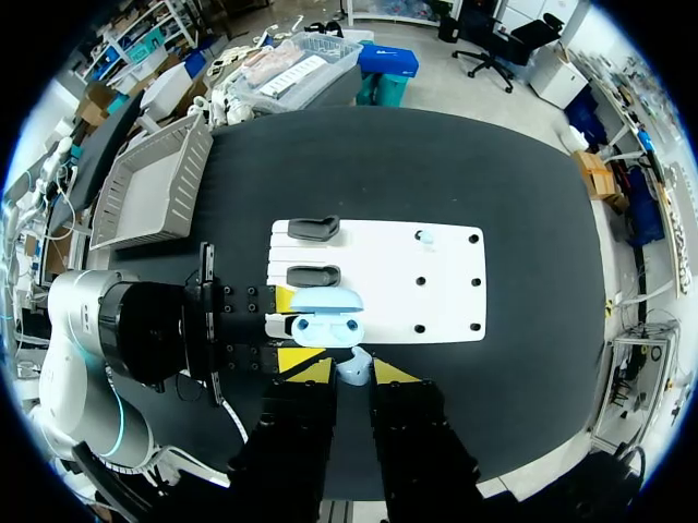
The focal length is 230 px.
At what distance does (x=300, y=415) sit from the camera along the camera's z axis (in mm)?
70

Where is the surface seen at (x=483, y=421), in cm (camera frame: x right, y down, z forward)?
(20.5, 23.3, 26.5)

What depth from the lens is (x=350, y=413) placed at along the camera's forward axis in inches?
10.85

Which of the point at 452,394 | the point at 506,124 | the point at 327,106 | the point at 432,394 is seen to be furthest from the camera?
the point at 506,124

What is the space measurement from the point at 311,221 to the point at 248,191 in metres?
0.14

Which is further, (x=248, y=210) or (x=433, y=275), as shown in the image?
(x=248, y=210)

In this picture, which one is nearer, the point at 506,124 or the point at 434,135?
the point at 434,135

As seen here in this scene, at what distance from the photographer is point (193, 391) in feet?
0.93

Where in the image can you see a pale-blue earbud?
(352, 369)

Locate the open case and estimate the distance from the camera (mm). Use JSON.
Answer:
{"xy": [325, 312], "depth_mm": 149}

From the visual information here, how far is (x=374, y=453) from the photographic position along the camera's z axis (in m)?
0.27

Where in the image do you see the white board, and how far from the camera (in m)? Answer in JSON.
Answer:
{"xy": [437, 316], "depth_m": 0.280}

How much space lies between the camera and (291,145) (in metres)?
0.33

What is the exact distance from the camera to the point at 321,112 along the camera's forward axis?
342 millimetres

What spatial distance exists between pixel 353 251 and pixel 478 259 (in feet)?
0.57

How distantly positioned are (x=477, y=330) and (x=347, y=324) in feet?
0.68

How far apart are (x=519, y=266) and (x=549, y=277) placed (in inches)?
2.96

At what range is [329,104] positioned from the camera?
544mm

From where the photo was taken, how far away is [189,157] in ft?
0.93

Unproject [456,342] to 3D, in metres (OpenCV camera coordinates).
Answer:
(0.140, 0.094, 0.282)
